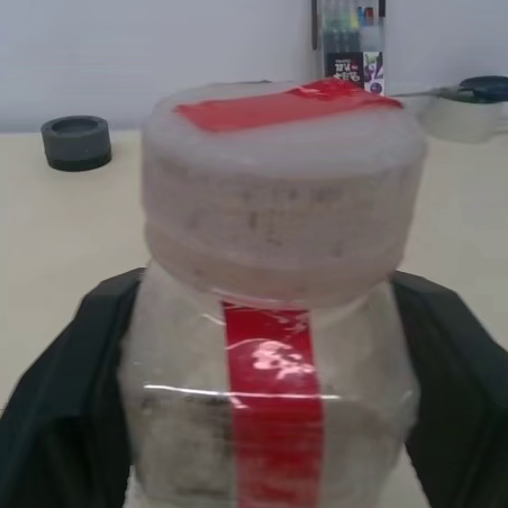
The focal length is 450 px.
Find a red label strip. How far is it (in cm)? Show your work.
Position in the image: (273, 398)
Endpoints: (233, 408), (320, 401)
Size in pixels = √((320 − 233)² + (408 − 401)²) = 87 px
Real size ≈ 1.2 cm
Distance = focal length × real size ÷ size in pixels = 450 × 1.2 ÷ 87 = 6.2 cm
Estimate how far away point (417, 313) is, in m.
0.073
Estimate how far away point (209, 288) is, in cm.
6.7
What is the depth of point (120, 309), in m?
0.075
